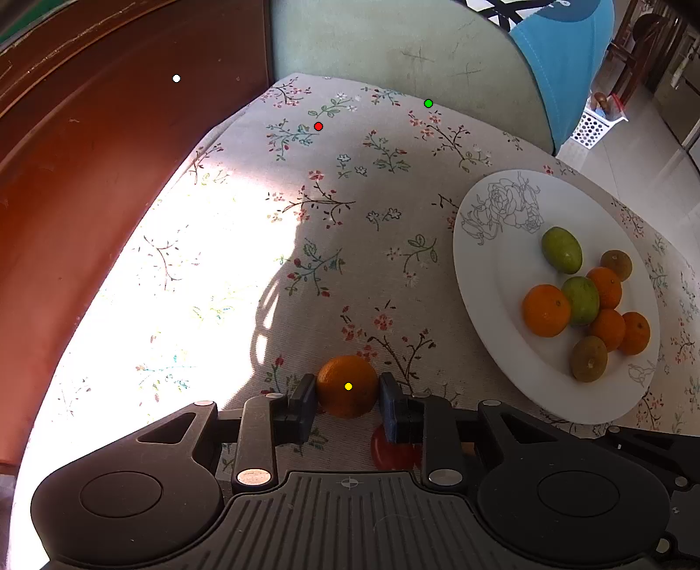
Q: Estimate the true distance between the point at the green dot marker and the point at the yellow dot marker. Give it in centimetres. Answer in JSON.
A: {"estimate_cm": 27.2}
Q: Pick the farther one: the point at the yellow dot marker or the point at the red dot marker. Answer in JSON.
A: {"estimate": "point at the red dot marker"}
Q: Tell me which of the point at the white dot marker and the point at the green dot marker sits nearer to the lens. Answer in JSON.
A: {"estimate": "point at the white dot marker"}
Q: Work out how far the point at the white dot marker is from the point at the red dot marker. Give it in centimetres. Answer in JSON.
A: {"estimate_cm": 12.8}
